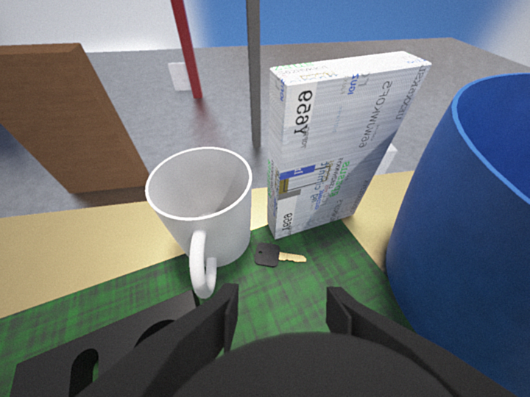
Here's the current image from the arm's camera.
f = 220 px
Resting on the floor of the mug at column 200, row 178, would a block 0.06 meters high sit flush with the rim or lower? Yes.
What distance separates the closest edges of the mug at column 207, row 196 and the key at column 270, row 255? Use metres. 0.01 meters.
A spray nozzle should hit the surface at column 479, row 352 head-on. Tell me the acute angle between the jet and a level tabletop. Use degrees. 11°.
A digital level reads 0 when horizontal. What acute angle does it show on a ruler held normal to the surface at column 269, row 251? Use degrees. 90°.
